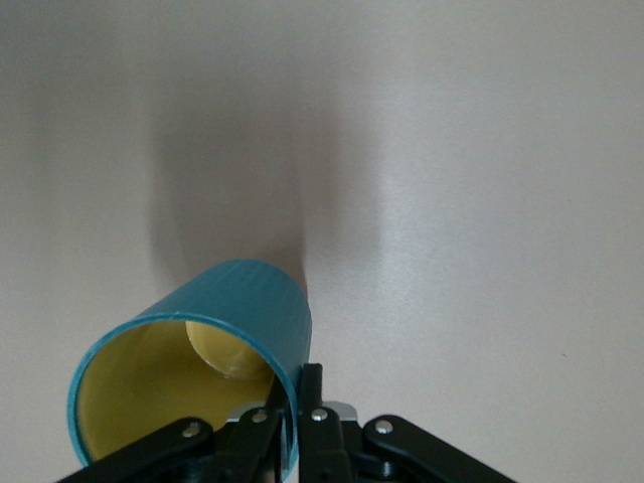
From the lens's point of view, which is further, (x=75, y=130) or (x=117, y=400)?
(x=75, y=130)

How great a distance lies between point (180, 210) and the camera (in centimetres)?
23.1

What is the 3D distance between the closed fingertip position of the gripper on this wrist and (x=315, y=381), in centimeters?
2.3

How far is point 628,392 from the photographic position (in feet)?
0.814

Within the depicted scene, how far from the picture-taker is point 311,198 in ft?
0.748

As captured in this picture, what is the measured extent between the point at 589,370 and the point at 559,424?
0.134ft

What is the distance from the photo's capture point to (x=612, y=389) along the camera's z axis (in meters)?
0.248

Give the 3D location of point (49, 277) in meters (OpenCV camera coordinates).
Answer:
(-0.171, 0.021, 0.241)

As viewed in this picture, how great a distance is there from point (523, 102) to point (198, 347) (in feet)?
0.735

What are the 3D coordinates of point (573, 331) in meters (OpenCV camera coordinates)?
(0.155, 0.055, 0.241)

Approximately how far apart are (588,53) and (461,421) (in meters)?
0.231

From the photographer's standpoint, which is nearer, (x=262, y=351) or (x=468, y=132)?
(x=262, y=351)

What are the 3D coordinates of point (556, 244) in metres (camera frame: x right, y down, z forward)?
(0.138, 0.001, 0.230)

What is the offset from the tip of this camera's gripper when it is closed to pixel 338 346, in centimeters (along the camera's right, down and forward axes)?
(2.0, 0.6, 8.2)

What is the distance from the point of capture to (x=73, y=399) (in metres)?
0.129

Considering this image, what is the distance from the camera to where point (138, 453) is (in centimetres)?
10.0

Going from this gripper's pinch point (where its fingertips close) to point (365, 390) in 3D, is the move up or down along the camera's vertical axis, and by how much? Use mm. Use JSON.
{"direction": "down", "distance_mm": 36}

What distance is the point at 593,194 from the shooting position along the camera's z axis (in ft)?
0.735

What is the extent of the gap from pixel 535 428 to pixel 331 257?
0.583 feet

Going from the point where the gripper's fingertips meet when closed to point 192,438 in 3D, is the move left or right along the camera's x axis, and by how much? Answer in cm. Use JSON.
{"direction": "left", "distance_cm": 2.5}

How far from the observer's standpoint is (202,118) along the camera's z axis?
0.220 meters

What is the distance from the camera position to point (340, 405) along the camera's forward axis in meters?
0.134

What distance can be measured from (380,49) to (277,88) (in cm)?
6.0

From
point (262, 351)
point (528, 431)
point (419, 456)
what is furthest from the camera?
point (528, 431)

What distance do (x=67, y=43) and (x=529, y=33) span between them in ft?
0.829

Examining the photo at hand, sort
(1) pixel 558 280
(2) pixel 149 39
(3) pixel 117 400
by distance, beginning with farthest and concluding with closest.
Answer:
(1) pixel 558 280, (2) pixel 149 39, (3) pixel 117 400

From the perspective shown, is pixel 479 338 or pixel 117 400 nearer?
pixel 117 400
